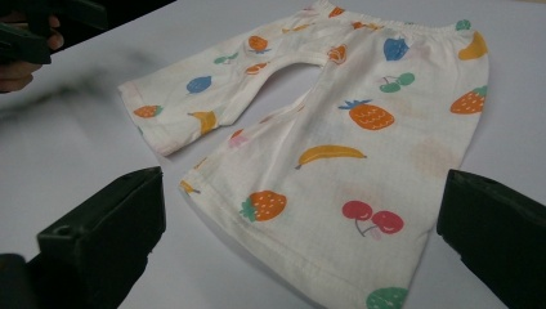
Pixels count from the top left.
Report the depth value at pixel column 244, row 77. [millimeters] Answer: 267 mm
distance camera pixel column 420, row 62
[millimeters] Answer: 249 mm
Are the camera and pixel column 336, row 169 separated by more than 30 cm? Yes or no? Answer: no
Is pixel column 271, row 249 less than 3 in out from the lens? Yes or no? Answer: no
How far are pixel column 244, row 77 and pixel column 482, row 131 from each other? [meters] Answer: 0.195 m
